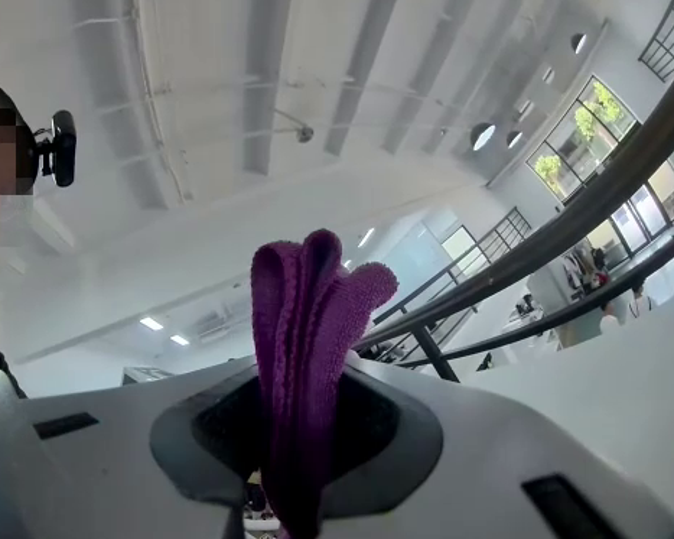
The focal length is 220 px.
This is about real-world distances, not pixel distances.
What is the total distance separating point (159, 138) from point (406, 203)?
166.76 inches

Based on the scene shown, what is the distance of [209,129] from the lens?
2.070 m

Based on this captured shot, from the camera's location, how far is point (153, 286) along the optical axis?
80.53 inches

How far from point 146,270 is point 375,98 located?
4561mm

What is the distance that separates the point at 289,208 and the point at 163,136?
199.1 cm

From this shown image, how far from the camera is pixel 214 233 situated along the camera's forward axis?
2.605m

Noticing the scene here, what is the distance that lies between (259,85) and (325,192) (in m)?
2.014

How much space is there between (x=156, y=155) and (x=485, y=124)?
495.9 cm

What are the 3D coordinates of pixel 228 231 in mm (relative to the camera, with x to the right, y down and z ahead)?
(-1465, -503, 2693)

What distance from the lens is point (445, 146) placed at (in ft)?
18.378

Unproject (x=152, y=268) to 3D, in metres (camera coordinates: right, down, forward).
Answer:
(-2.255, 0.023, 2.110)

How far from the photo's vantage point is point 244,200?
9.786 ft

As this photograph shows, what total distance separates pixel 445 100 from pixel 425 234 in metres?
3.690

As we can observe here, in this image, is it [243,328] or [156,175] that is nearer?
[156,175]

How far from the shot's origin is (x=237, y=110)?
2113mm

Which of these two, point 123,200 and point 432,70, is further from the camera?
point 432,70

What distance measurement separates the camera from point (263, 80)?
1973 millimetres

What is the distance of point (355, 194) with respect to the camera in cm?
389.9

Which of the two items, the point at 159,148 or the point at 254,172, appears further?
the point at 254,172

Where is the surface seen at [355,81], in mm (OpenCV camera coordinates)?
(412, -2981, 2815)

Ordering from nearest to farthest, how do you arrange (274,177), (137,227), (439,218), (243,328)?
1. (137,227)
2. (274,177)
3. (439,218)
4. (243,328)

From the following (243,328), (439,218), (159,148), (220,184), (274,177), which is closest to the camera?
(159,148)

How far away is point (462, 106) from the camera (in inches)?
166.23
